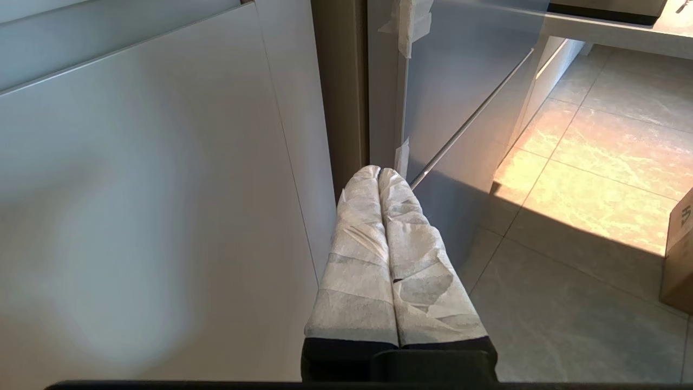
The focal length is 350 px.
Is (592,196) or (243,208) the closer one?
(243,208)

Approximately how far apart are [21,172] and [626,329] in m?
1.36

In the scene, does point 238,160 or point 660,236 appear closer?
point 238,160

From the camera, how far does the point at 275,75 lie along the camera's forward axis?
30.5 centimetres

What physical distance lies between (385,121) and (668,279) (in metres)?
1.24

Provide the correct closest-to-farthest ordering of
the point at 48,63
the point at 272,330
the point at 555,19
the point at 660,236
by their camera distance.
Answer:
the point at 48,63
the point at 272,330
the point at 555,19
the point at 660,236

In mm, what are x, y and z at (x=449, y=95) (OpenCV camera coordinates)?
(144, -149, 495)

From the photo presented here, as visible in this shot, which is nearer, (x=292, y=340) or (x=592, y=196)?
(x=292, y=340)

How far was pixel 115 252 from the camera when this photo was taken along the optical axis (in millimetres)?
250

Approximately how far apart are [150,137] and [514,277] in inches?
46.86

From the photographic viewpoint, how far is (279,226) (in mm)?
396

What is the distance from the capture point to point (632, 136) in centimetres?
155.4

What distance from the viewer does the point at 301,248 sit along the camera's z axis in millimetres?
454

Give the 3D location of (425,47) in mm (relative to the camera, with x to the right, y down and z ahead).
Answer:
(85, -165, 377)

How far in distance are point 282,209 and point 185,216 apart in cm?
11.9

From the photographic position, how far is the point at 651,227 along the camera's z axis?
4.130 feet

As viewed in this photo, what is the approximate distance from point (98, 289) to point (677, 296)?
1.44 meters

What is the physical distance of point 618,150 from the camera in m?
1.51

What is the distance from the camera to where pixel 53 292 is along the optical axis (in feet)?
0.74

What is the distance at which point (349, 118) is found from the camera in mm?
431

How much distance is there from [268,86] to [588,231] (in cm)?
136.2

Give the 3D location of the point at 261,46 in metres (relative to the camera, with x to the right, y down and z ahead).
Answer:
(-0.069, -0.124, 0.281)

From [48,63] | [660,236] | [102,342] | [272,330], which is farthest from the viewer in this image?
[660,236]
